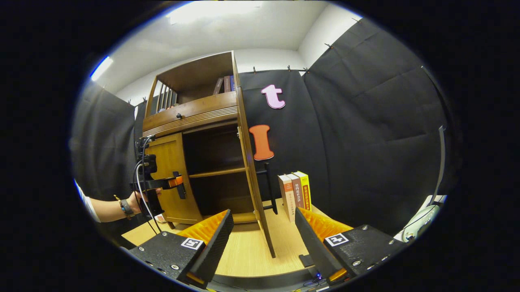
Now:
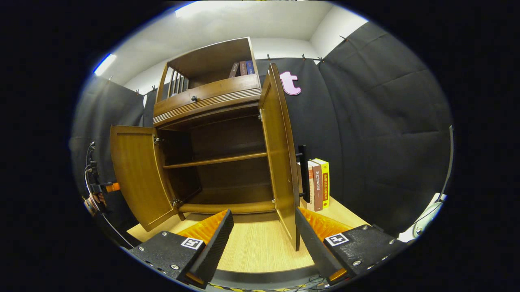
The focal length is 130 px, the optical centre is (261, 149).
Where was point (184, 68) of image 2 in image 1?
[172, 82]
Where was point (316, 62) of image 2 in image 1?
[301, 73]
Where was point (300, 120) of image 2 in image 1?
[284, 133]
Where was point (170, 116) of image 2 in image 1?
[157, 131]
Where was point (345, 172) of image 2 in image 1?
[331, 182]
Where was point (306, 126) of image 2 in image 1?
[290, 138]
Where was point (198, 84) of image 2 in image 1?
[186, 99]
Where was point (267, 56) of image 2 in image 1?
[253, 69]
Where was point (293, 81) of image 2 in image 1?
[277, 94]
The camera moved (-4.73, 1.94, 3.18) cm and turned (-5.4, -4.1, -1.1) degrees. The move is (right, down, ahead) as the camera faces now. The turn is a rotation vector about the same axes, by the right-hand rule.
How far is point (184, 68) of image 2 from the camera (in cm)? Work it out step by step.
Match in image 1: (172, 82)
Lens distortion: too large to triangulate
Estimated depth ≈ 67.7 cm
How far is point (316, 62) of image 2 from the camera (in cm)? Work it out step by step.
Match in image 1: (301, 73)
Lens distortion: too large to triangulate
Estimated depth ≈ 98.9 cm
